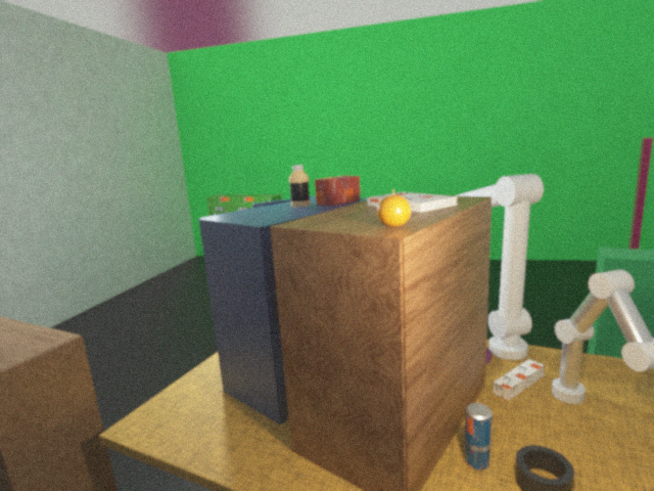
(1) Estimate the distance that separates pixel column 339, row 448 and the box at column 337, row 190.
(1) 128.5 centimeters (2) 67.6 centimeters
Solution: (2) 67.6 centimeters
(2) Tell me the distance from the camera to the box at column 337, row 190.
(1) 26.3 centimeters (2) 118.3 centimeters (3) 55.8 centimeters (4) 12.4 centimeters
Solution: (2) 118.3 centimeters
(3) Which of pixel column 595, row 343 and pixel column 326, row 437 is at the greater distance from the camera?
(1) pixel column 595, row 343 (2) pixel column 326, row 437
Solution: (1) pixel column 595, row 343
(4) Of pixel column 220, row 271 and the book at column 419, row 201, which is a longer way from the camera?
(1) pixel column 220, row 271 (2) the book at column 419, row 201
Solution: (1) pixel column 220, row 271
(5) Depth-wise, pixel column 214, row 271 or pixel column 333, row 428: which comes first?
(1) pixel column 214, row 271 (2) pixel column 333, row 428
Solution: (2) pixel column 333, row 428
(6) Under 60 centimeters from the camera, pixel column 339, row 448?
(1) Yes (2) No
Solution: (2) No
